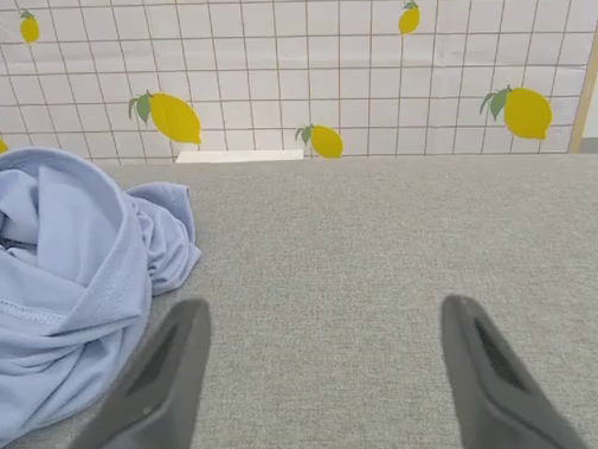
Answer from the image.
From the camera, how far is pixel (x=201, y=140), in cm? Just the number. 100.8
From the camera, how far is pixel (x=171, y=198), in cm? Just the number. 36.8
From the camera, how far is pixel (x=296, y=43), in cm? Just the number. 91.5
